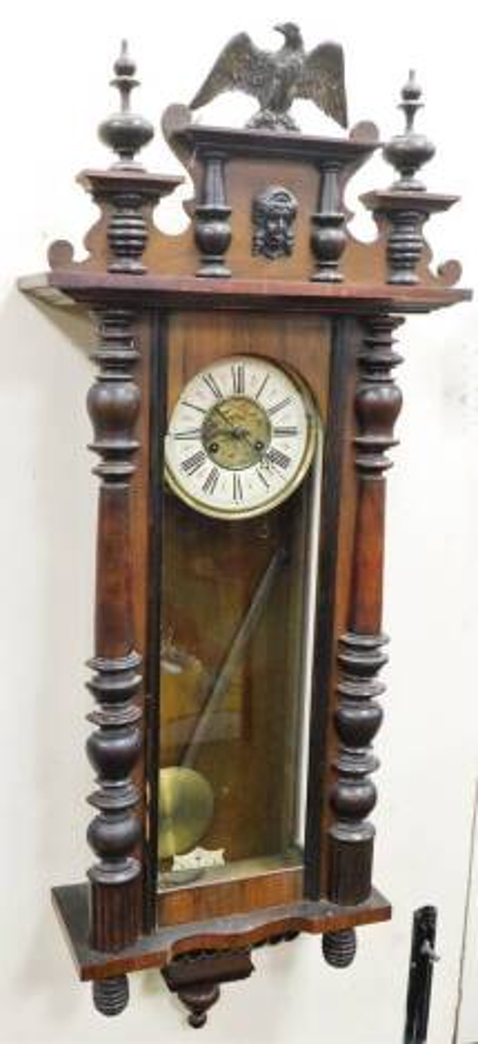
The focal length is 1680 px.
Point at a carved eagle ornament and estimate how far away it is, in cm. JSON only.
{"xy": [279, 78], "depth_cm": 190.5}
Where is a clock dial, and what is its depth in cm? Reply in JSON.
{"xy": [241, 438], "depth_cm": 198.7}
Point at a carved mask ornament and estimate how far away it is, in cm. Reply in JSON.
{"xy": [274, 223], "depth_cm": 190.1}
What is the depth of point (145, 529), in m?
1.928
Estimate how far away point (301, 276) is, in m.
1.929
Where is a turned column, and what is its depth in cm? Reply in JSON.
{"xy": [114, 656], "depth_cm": 192.2}
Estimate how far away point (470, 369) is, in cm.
232.0
